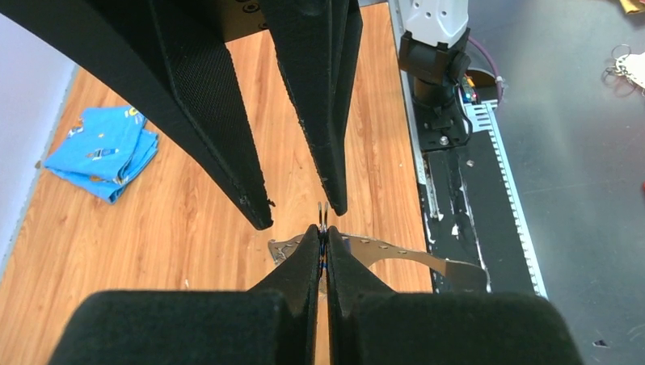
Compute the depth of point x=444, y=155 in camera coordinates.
20.7 inches.
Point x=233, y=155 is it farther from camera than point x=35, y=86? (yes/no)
No.
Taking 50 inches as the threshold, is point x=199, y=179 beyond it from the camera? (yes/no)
No.
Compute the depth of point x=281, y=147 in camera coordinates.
23.3 inches.
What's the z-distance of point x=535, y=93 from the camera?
21.2 inches.
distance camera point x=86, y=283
21.9 inches.
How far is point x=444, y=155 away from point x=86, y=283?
23.6 inches.
